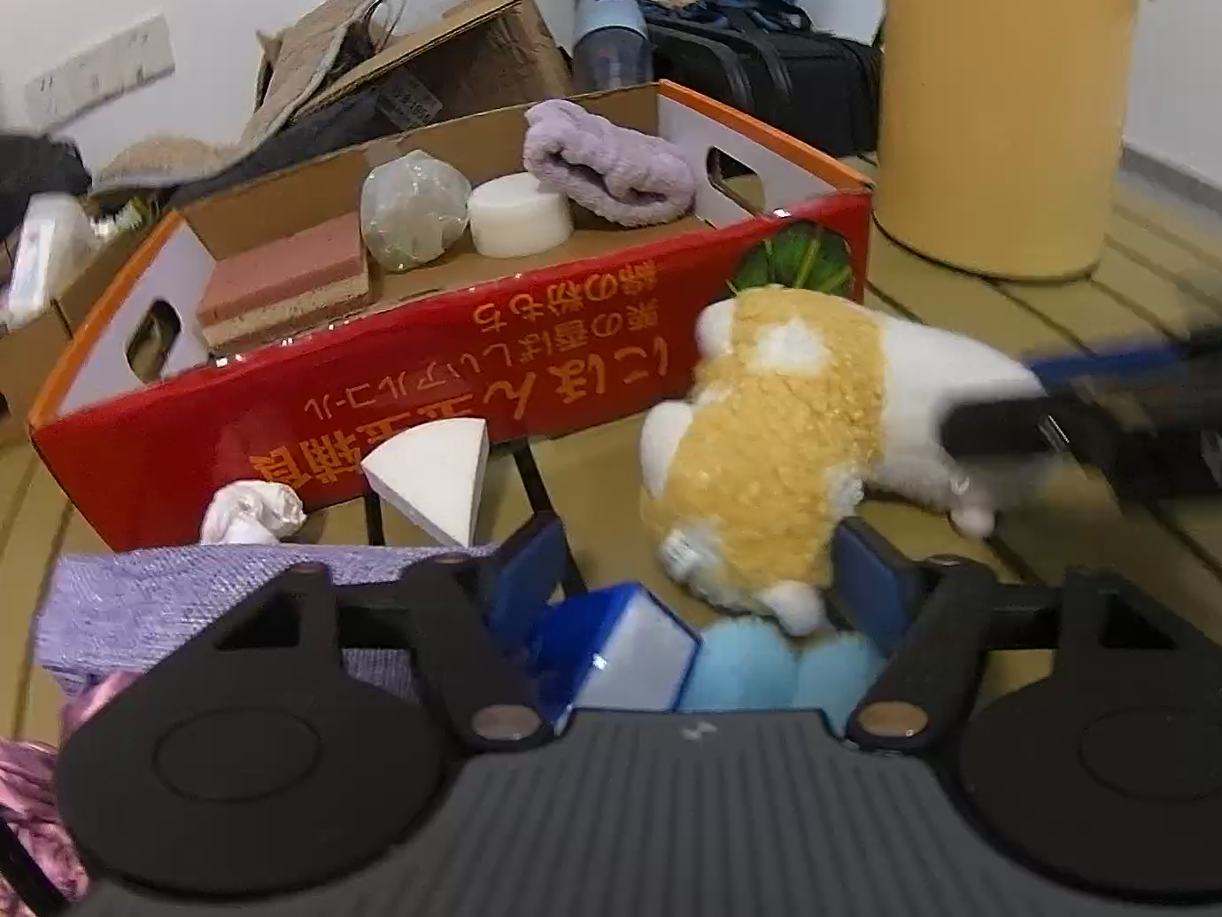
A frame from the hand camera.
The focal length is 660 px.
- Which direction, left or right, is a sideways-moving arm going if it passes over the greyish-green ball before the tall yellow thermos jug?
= right
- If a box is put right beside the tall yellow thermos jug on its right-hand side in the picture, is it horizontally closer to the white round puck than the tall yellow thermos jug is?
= no
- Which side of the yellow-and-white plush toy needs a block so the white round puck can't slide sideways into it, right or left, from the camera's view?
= left
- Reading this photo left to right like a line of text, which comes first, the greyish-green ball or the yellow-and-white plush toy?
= the greyish-green ball
